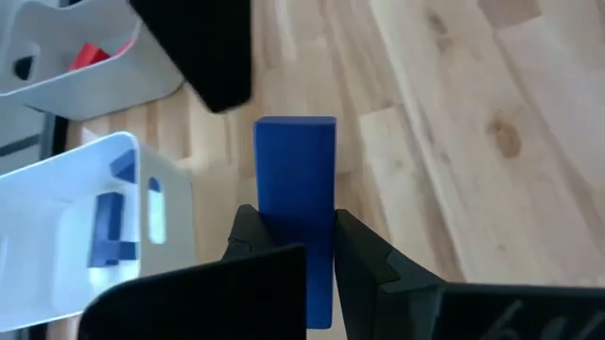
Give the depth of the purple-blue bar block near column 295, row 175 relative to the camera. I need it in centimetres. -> 9.0
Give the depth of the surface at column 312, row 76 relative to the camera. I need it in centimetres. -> 31.8
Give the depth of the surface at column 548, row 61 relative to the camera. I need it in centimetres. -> 25.3
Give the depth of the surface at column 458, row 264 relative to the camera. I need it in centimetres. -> 22.9
